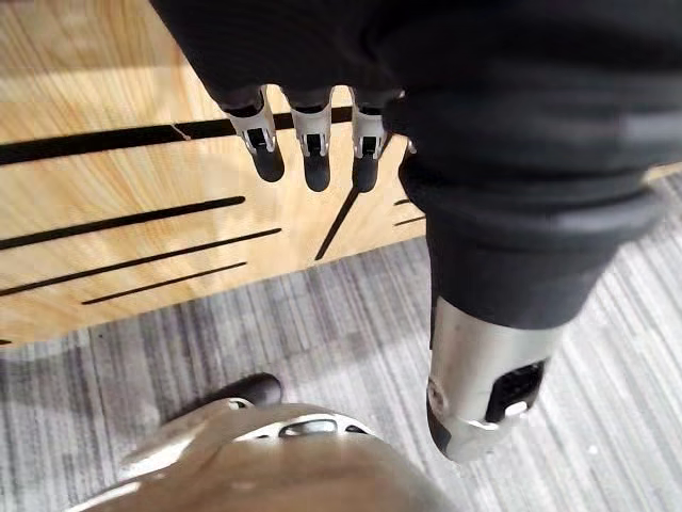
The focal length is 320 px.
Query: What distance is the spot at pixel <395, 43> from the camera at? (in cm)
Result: 5.5 cm.
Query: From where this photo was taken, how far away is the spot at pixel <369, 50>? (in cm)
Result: 6.2 cm.
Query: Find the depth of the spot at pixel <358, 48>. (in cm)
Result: 6.4 cm.
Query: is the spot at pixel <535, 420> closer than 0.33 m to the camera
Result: No.
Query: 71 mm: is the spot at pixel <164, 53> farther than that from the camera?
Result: Yes.
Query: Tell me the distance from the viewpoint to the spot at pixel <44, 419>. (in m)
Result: 0.532 m.
